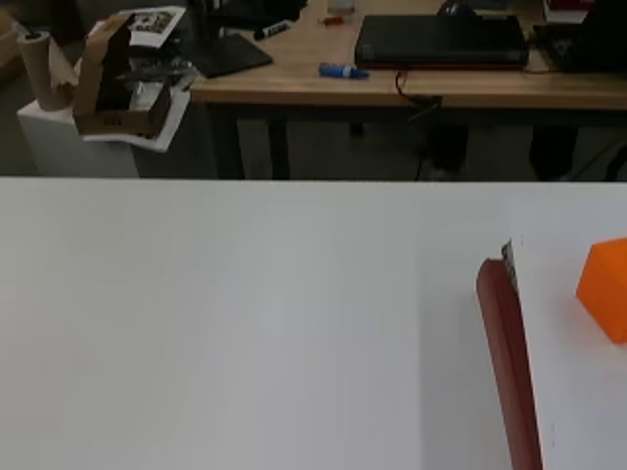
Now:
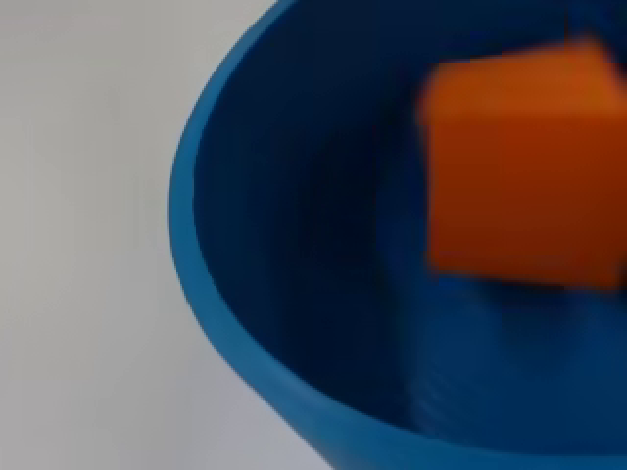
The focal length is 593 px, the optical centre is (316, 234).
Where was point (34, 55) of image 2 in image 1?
[216, 395]
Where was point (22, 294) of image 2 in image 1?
out of view
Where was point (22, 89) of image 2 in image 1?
[203, 434]
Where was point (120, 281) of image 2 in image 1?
out of view
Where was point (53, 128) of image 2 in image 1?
out of view
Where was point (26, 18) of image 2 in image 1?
[211, 340]
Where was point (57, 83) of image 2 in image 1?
[235, 446]
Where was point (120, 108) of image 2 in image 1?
out of view
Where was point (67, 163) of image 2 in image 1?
out of view
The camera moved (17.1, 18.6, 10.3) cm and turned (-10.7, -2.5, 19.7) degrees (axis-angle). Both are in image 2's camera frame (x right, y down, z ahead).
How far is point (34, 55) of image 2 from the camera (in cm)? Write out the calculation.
Match in image 1: (216, 395)
Lens distortion: small
Without the rotation = (216, 395) rotated by (10.7, 2.5, -19.7) degrees = (284, 301)
Shift in x = 284 − 34 = 250 px
Pixels from centre = 284 − 316 = -32 px
Depth = (focal length × move right − pixels from centre × move ahead) ÷ shift = (593 × 17.1 − (-32) × 10.3) ÷ 250 = (10140.3 − (-329.6)) ÷ 250 = 10469.9 ÷ 250 = 41.9 cm
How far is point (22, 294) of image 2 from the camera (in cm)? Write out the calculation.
Match in image 1: out of view, so can't triangulate
Depth by eye ≈ 29.1 cm
